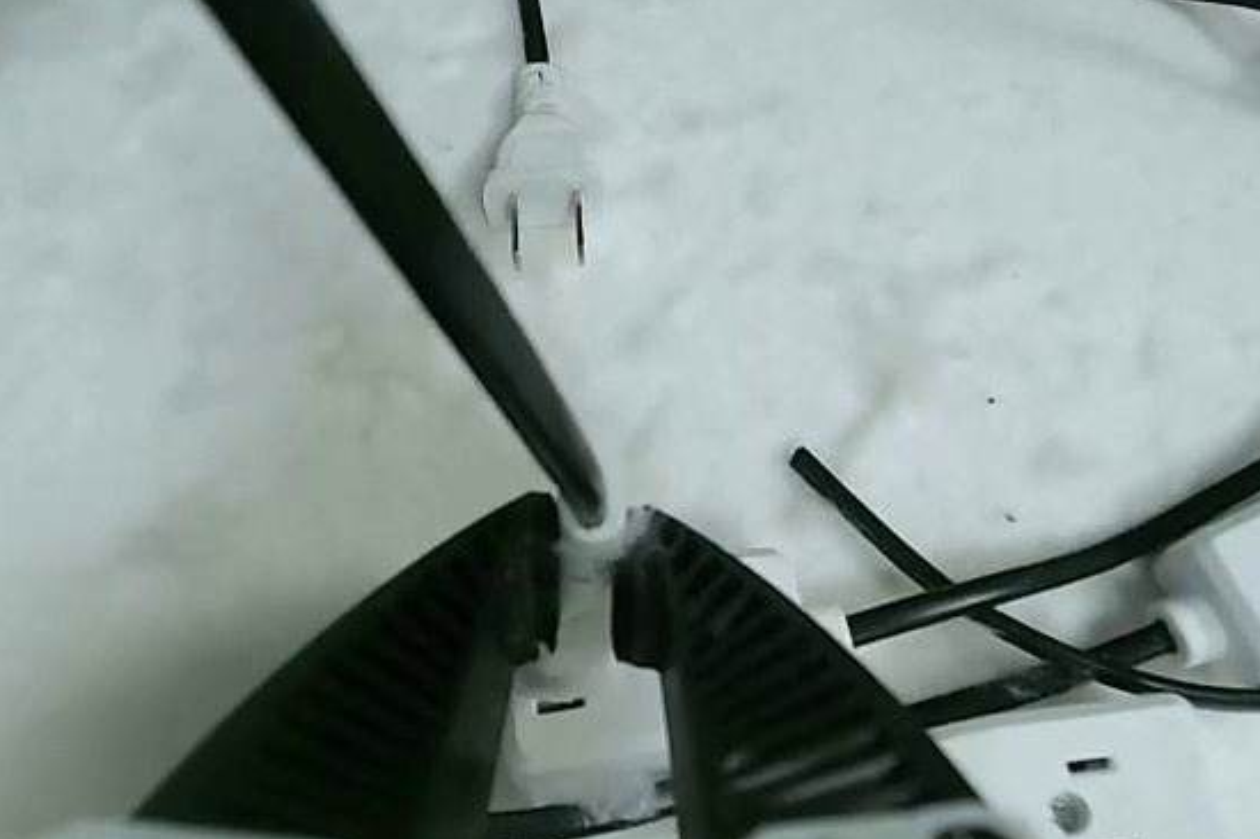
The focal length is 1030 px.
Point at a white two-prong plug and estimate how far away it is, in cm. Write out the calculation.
Pixel: (539, 191)
Edges: (495, 165), (589, 165)
Span in pixels = 589 - 495 = 94 px
Real span: about 1.8 cm
Distance from the camera = focal length * real span / span in pixels = 1030 * 1.8 / 94 = 19.7 cm
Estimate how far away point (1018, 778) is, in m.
0.15
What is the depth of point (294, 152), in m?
0.20
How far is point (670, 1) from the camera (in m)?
0.23
